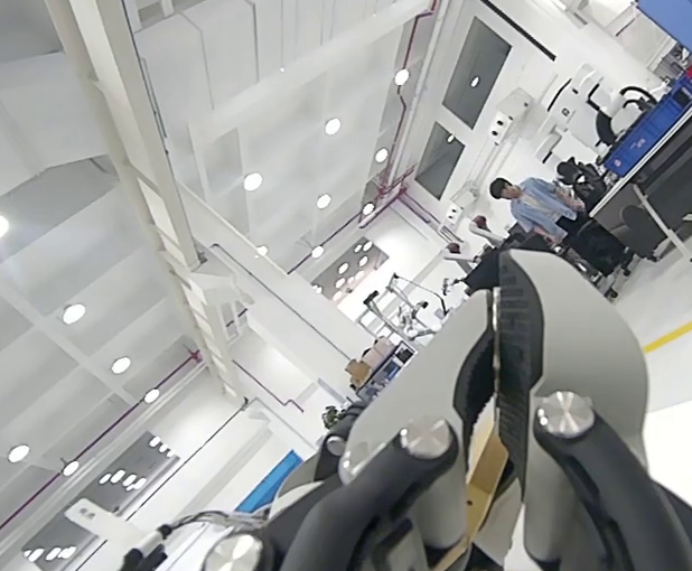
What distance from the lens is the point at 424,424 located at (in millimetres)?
102

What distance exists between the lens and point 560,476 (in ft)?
0.290

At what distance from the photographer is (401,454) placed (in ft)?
0.317

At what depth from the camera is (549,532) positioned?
9.8cm

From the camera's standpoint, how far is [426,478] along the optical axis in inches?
3.65

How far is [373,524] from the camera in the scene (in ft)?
0.286
